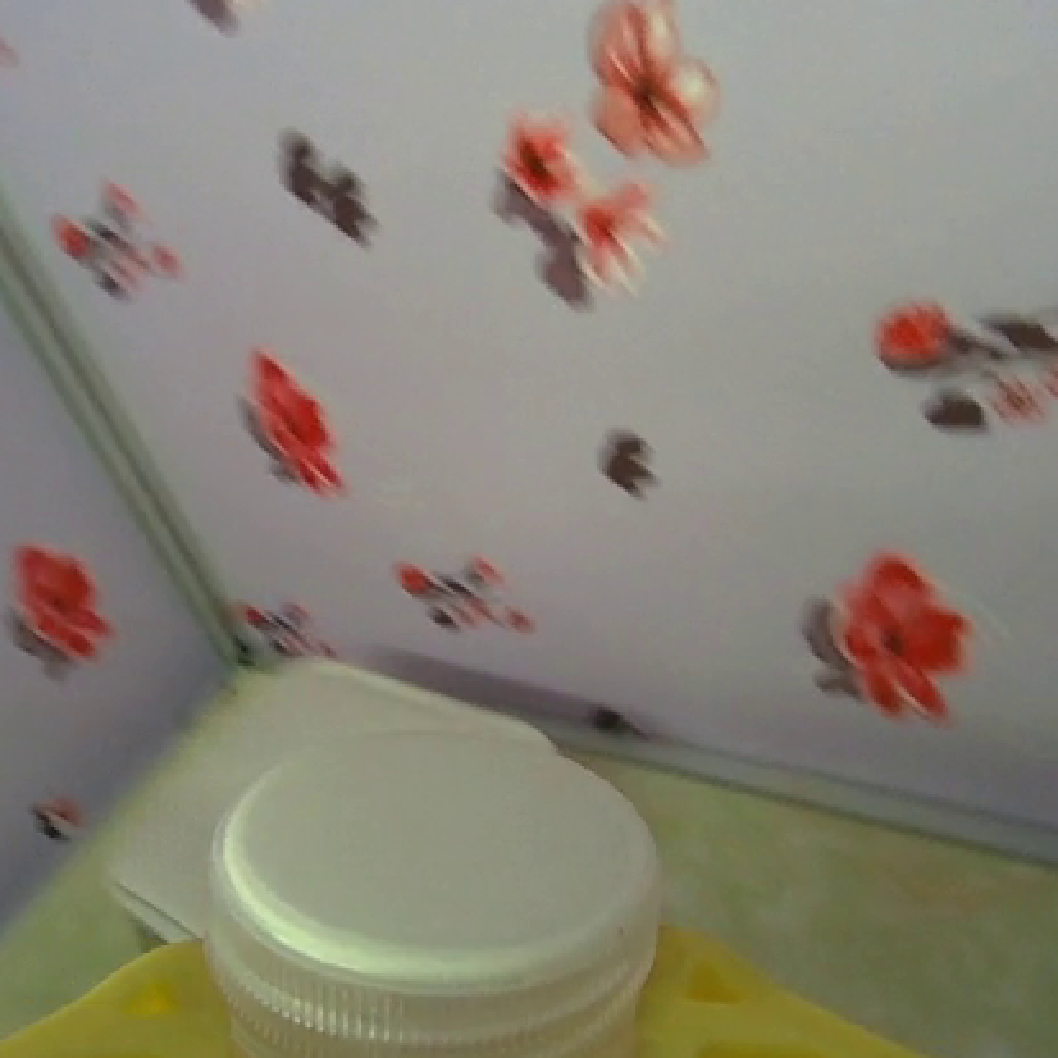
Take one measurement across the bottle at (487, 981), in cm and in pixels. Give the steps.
True span ≈ 3.2 cm
Opposite edges: (216, 981), (644, 981)
Span in the image = 644 - 216 = 428 px
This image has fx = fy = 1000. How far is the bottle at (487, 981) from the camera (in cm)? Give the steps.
Depth = focal length * true span / span in the image = 1000 * 3.2 / 428 = 7.5 cm
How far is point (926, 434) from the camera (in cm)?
45.9
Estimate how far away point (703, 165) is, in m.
0.436
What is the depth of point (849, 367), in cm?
45.9
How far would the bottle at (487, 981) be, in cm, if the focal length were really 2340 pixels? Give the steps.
Depth = focal length * true span / span in the image = 2340 * 3.2 / 428 = 17.5 cm
